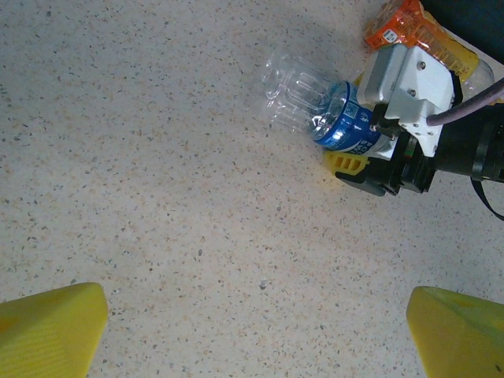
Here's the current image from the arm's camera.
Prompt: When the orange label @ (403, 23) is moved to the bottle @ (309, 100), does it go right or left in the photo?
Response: Left

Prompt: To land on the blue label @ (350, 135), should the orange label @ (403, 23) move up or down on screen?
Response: Down

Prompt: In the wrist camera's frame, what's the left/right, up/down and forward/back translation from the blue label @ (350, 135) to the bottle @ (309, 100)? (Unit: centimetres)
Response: 2.8 centimeters to the left, 4.8 centimeters up, 5.4 centimeters forward

